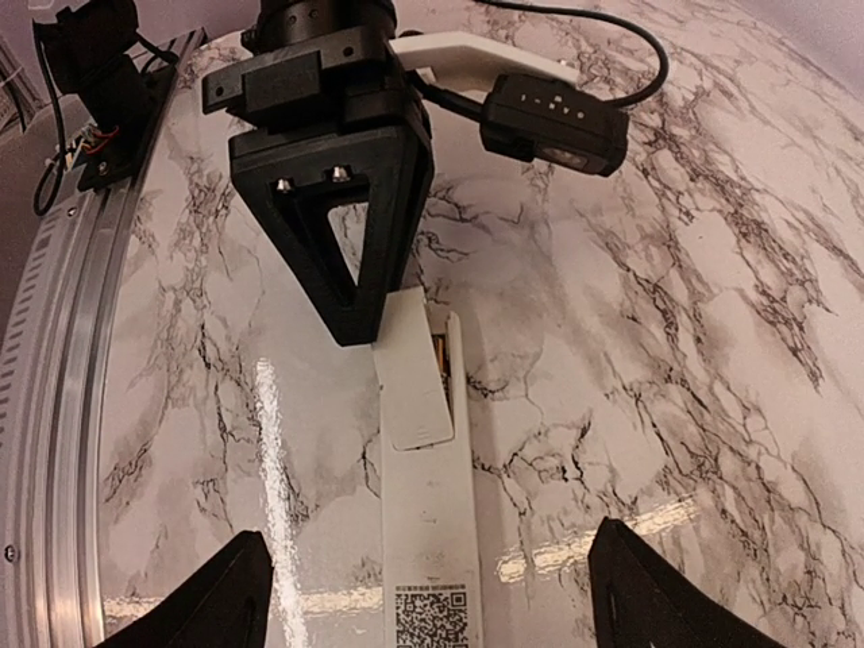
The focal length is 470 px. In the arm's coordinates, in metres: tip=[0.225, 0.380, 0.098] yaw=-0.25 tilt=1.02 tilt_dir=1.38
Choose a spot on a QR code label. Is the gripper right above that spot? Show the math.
QR code label: pixel (429, 613)
Where the gripper would land: (446, 563)
Error right in the image ≈ -0.006 m
Error up in the image ≈ -0.019 m
Image right, in the arm's axes = (cos(yaw), sin(yaw)) = (cos(-0.25), sin(-0.25)) = (0.969, -0.247)
Image up, in the arm's axes = (-sin(yaw), cos(yaw)) = (0.247, 0.969)
Move = error right × image right + error up × image up = -0.006 × (0.969, -0.247) + (-0.019) × (0.247, 0.969) = (-0.011, -0.017) m
Goal = tip + move = (0.225, 0.380) + (-0.011, -0.017) = (0.214, 0.363) m
Length of the move = √((-0.011)² + (-0.017)²) = 0.02025 m
Lined up (within 0.02 m)? 0.02025 ≥ 0.02, so no
